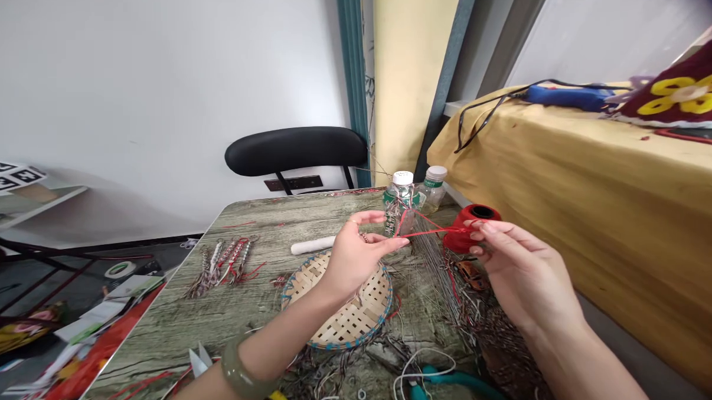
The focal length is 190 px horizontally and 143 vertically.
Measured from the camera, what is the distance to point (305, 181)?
91.6 centimetres

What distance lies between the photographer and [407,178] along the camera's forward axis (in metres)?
0.288

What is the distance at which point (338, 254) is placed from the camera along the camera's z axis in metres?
0.201

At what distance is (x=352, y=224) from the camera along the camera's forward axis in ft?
0.749

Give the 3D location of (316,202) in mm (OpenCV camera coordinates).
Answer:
(-121, 10, 570)

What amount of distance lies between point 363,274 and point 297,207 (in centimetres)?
42.3

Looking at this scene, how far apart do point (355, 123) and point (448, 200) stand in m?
0.446

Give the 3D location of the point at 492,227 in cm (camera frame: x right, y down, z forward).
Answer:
(13.2, 3.5, 18.0)

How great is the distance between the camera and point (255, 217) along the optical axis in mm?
539

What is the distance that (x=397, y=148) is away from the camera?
0.487 metres

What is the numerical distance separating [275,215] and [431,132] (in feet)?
1.674

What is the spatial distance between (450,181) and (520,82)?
0.238 meters

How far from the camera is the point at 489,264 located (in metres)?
0.215

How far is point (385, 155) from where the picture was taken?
1.664 ft

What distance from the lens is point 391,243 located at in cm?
21.7

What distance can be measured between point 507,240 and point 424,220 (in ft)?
1.001

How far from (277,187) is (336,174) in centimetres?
30.5

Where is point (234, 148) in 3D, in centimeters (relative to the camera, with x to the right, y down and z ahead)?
(-39.3, -22.1, 60.1)
